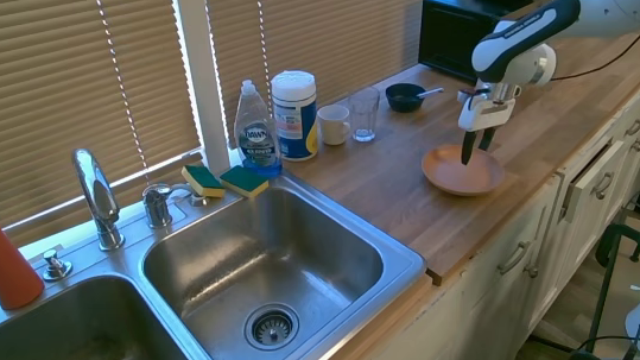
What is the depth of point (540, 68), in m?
0.972
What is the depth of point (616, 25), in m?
0.787
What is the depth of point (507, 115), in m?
1.191
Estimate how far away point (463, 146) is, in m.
1.139
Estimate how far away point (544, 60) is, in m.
0.971
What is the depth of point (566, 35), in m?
0.837
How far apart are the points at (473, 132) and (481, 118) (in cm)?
3.9
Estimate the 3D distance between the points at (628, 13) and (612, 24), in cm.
3.4
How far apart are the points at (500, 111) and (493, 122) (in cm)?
3.5
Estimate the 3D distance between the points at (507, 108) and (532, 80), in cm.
19.8
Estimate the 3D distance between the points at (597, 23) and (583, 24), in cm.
2.1
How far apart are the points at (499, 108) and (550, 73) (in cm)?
18.5
